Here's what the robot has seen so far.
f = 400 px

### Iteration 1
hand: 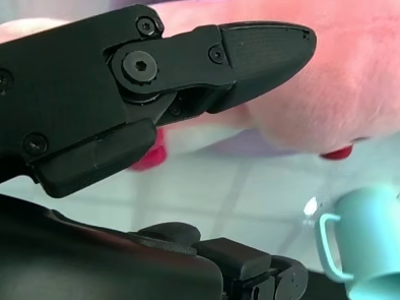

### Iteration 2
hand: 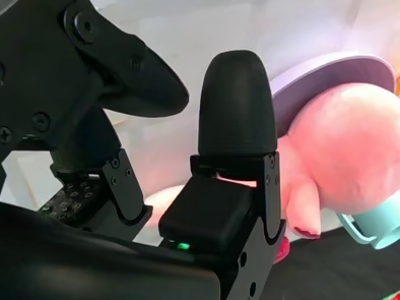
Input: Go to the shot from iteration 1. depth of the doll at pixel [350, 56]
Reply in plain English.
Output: The depth is 15.4 centimeters.
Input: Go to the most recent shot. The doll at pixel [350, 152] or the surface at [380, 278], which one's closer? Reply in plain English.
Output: The doll at pixel [350, 152] is closest.
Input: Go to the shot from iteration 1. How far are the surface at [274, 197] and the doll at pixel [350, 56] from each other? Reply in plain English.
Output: It comes to 26.2 centimeters.
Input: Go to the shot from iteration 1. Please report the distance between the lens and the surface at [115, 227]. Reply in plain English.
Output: The camera is 44.1 centimeters from the surface at [115, 227].
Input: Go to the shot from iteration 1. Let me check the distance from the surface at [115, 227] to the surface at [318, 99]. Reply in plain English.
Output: That's roughly 33.1 centimeters.
